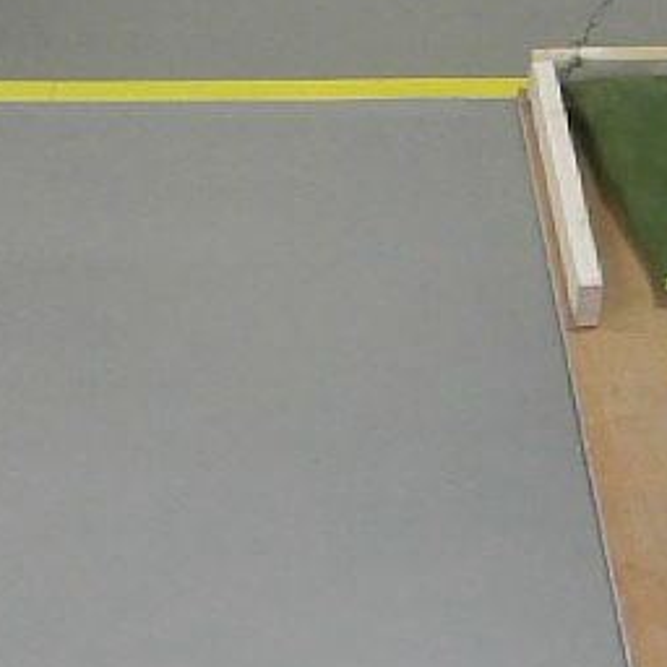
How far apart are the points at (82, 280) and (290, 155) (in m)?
0.404
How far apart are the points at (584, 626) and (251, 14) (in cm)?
129.7
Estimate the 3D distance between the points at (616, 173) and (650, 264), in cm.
16.9
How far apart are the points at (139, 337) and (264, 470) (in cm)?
28.5
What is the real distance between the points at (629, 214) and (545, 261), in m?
0.138
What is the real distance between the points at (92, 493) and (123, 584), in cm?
14.0
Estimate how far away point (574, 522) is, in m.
1.560
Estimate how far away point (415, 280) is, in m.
1.839
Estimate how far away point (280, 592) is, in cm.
150.9
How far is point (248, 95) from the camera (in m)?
2.136
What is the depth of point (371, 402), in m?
1.709
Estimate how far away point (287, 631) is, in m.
1.475
